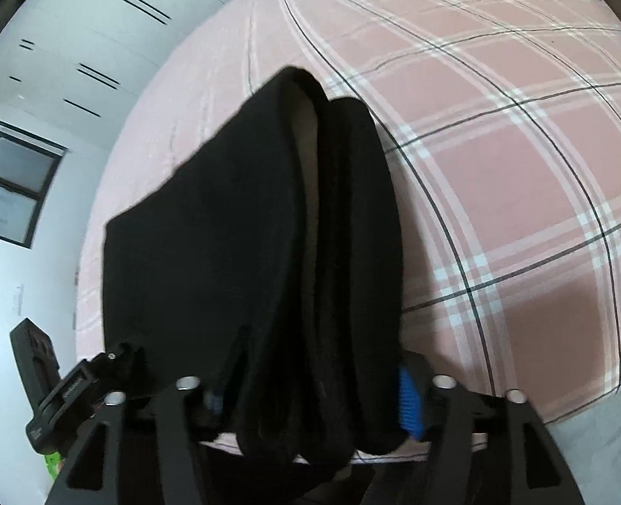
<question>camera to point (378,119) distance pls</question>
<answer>about 14.4 cm</answer>
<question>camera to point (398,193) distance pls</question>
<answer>about 12.8 cm</answer>
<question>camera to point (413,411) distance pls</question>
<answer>about 6.8 cm</answer>
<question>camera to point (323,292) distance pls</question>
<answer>about 11.1 cm</answer>
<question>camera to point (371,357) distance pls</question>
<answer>about 9.5 cm</answer>
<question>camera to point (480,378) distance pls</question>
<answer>about 8.7 cm</answer>
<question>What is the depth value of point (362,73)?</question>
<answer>about 16.1 cm</answer>
